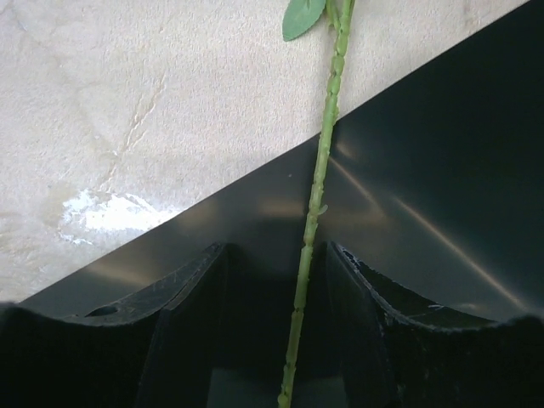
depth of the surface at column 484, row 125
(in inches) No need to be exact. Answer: 6 inches.
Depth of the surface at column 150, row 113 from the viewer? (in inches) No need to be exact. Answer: 6 inches.
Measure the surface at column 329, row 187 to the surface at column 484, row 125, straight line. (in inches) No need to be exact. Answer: 3 inches.
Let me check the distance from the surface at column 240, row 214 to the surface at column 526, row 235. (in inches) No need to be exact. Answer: 5 inches.
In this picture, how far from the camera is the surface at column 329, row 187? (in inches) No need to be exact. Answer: 6 inches.
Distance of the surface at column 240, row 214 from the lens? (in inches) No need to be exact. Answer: 6 inches.
